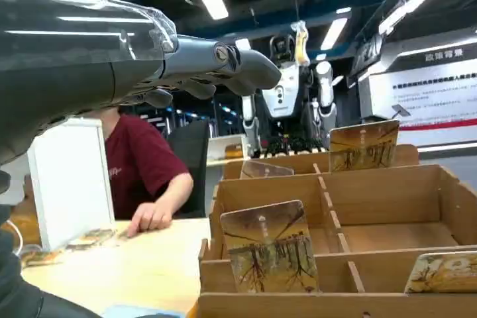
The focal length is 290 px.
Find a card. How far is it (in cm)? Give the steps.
Position in the image: (269, 247)
Opposite edges: (230, 259), (311, 243)
Apparent span = √((311 − 230)² + (259 − 243)²) = 83 px
True span ≈ 5.2 cm
Distance from the camera = focal length × true span ÷ apparent span = 290 × 5.2 ÷ 83 = 18.2 cm
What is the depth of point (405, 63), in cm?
437.7
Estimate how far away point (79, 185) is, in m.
0.62
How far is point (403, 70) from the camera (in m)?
4.38
